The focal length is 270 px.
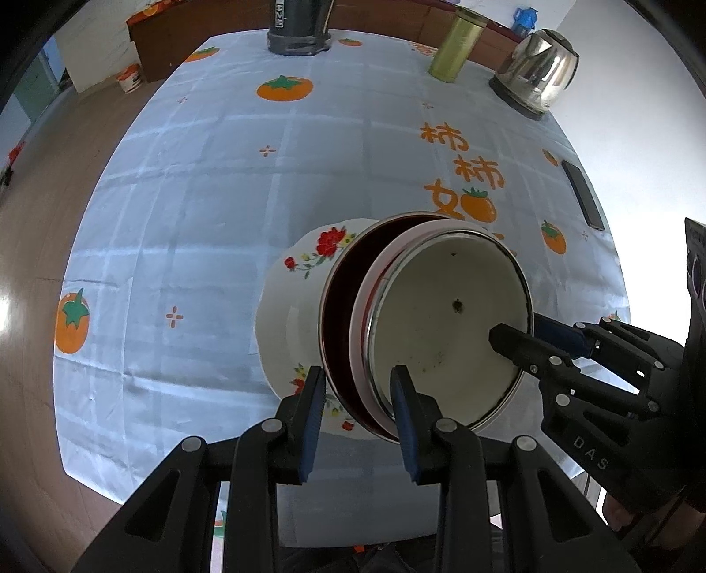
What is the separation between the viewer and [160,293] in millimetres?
223

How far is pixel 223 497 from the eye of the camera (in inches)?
7.26

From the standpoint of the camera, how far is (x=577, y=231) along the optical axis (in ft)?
1.140

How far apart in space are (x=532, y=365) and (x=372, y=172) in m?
0.267

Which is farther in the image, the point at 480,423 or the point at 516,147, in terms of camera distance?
the point at 516,147

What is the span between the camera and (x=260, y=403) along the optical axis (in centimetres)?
21.8

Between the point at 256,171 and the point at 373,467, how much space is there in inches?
13.21

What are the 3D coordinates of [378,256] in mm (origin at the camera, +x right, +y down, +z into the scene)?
(9, -19, 111)

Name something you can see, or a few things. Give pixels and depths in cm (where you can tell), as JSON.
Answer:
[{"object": "steel kettle", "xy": [538, 71]}, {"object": "dark flask", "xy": [299, 31]}, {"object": "cream enamel bowl", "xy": [446, 308], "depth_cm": 16.8}, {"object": "green-gold canister", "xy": [457, 46]}, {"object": "persimmon tablecloth", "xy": [198, 211], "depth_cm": 24.9}, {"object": "black phone", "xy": [582, 193]}]

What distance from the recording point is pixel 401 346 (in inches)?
6.40

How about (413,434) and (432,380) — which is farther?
(432,380)

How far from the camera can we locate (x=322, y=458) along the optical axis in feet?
0.703

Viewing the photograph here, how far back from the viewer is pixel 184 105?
28.6cm

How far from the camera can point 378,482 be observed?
0.215 metres

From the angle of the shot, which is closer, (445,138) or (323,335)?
(323,335)

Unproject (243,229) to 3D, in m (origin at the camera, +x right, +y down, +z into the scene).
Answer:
(-0.114, -0.075, 0.252)

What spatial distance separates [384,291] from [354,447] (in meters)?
0.177

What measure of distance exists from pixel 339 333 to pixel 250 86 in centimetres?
44.5
